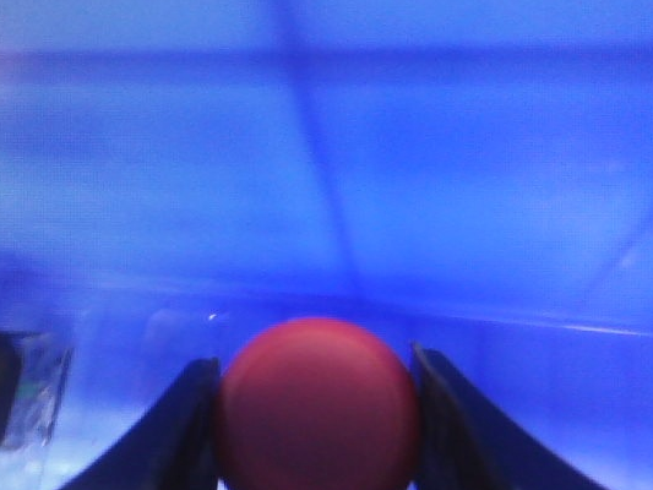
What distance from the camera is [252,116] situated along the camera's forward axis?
107 mm

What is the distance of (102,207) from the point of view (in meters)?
0.151

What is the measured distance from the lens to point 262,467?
0.095 metres

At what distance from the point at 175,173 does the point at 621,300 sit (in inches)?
4.87

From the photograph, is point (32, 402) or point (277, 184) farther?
point (32, 402)

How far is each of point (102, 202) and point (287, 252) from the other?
0.164 ft

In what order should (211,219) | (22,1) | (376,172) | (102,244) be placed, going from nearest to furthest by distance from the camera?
(22,1)
(376,172)
(211,219)
(102,244)

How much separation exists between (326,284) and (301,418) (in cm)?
9.0

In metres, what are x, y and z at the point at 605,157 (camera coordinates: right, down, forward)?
(0.049, -0.015, 0.108)

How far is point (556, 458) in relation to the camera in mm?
79

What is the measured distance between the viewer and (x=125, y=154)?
0.125 meters

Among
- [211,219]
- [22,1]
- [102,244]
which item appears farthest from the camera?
[102,244]

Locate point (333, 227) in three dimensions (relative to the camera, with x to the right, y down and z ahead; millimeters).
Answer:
(2, -4, 146)

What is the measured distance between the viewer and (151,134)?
0.381 ft

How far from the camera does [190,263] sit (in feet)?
0.600

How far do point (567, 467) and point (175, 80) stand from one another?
0.081 m

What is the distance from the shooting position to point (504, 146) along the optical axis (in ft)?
0.353

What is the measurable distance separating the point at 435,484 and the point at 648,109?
2.64 inches

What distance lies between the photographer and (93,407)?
0.203 metres

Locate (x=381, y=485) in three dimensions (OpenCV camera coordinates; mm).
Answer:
(8, 37, 95)

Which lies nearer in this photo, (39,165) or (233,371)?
(233,371)

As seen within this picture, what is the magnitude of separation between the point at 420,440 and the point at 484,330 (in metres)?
0.100

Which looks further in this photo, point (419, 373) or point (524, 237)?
point (524, 237)
